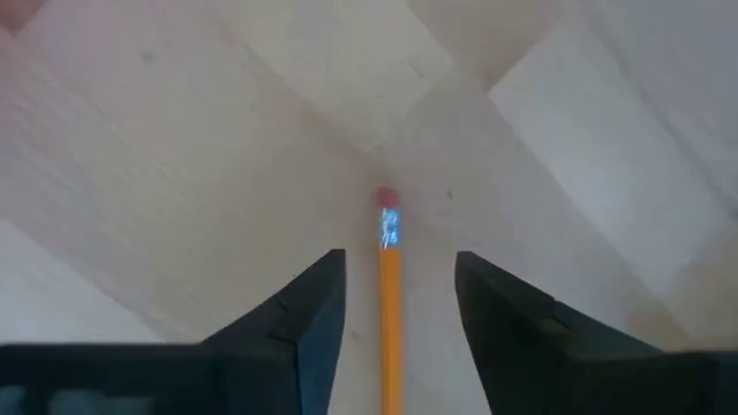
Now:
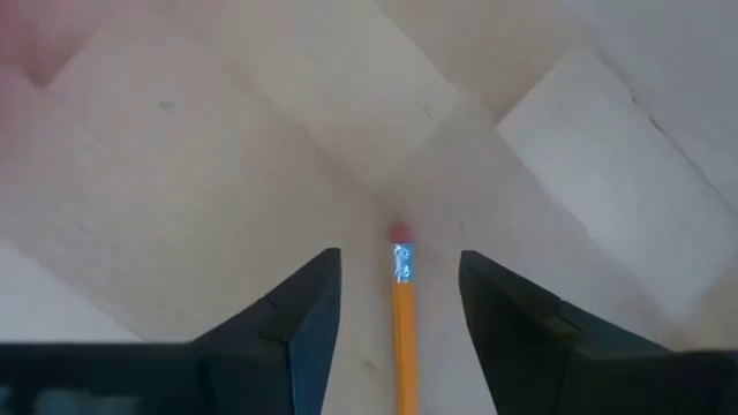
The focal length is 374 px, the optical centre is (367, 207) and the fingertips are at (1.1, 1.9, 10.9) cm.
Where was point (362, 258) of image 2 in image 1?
[350, 222]
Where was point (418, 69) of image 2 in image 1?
[410, 31]
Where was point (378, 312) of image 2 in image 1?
[365, 279]
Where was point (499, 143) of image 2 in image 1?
[491, 111]
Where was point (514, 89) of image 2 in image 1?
[507, 56]
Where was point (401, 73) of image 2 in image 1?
[393, 34]
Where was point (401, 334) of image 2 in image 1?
[387, 301]
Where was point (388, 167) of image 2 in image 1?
[377, 130]
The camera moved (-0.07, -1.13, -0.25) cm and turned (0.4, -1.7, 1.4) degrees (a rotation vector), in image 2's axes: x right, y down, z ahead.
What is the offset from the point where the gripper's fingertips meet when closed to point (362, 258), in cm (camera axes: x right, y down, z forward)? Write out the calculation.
Match in image 1: (350, 222)
Lens distortion: small
With the camera's turn undone = (350, 222) rotated by (-0.4, 1.7, -1.4) degrees = (362, 225)
Parallax in y = 225 − 258 = -33 px
Pixels from centre = 225 − 207 = 18 px
Depth = (focal length × move down − pixels from centre × move ahead) ÷ parallax = (374 × (-1.13) − 18 × (-0.25)) ÷ (-33) = (-422.62 − (-4.5)) ÷ (-33) = -418.12 ÷ (-33) = 12.7 cm
Right of the camera = (x − centre x) × depth ÷ focal length = (362 − 367) × 12.7 ÷ 374 = -0.2 cm
Down from the camera = (y − centre y) × depth ÷ focal length = (258 − 207) × 12.7 ÷ 374 = 1.7 cm
From the fingertips = (right, down, depth) − fingertips = (-0.2, 1.7, 12.7) − (1.1, 1.9, 10.9) = (-1.3, -0.2, 1.8) cm
Between the fingers? no
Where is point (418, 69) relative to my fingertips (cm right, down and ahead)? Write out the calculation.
Match in image 1: (410, 31)
Lens distortion: small
With the camera's turn undone = (410, 31) rotated by (-0.4, 1.7, -1.4) degrees = (417, 32)
Parallax in y = 32 − 69 = -37 px
Pixels from centre = 32 − 207 = -175 px
Depth = (focal length × move down − pixels from centre × move ahead) ÷ parallax = (374 × (-1.13) − (-175) × (-0.25)) ÷ (-37) = (-422.62 − 43.75) ÷ (-37) = -466.37 ÷ (-37) = 12.6 cm
Right of the camera = (x − centre x) × depth ÷ focal length = (418 − 367) × 12.6 ÷ 374 = 1.7 cm
Down from the camera = (y − centre y) × depth ÷ focal length = (69 − 207) × 12.6 ÷ 374 = -4.6 cm
From the fingertips = (right, down, depth) − fingertips = (1.7, -4.6, 12.6) − (1.1, 1.9, 10.9) = (0.6, -6.5, 1.7) cm
Between the fingers? no
